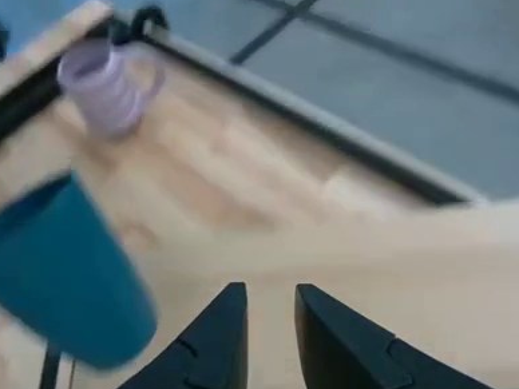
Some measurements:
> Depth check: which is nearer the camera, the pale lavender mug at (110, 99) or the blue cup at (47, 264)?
The blue cup sits closer.
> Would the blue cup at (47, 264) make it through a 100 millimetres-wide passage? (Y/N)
Y
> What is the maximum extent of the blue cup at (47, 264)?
It comes to about 10.6 centimetres.
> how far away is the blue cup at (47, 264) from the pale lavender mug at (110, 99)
Just about 42.8 centimetres.
